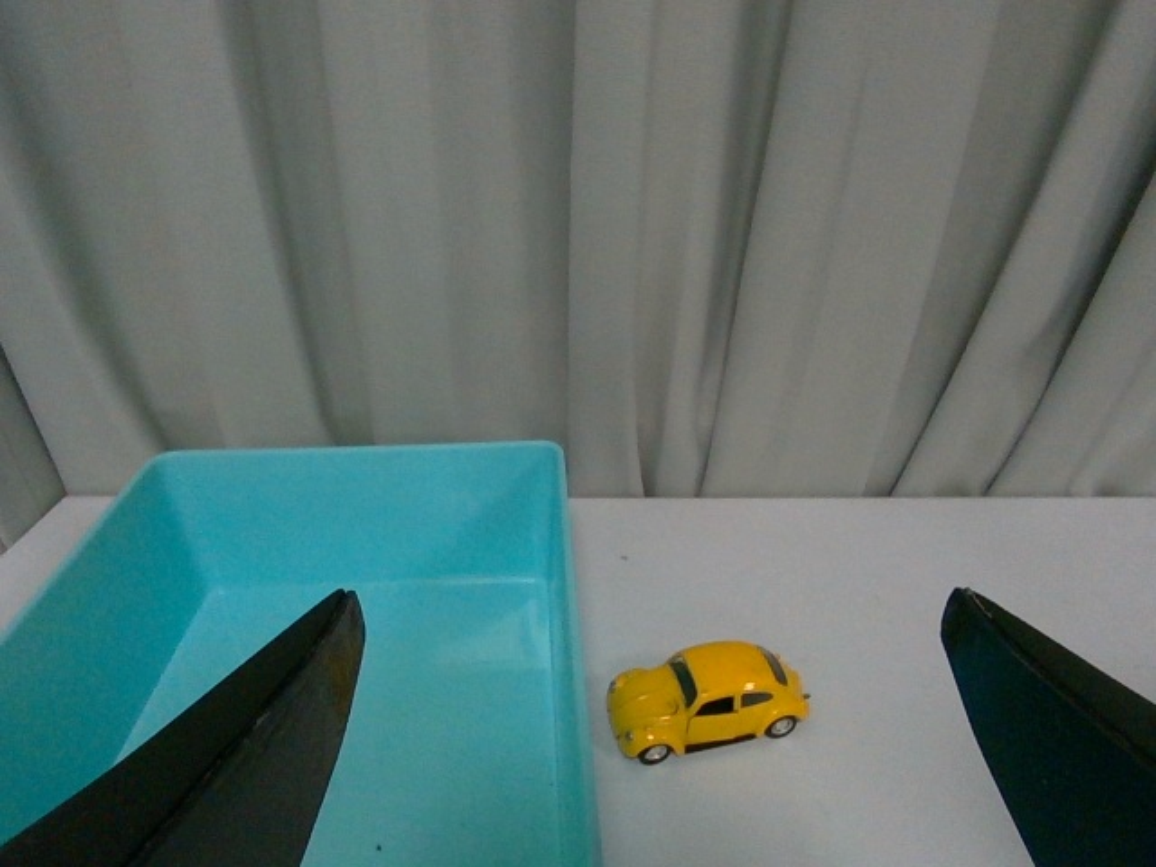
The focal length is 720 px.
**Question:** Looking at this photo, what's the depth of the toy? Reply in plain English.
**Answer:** It's roughly 36.0cm from the lens.

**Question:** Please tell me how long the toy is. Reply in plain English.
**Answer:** 10.3cm end to end.

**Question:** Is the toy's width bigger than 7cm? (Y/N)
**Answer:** N

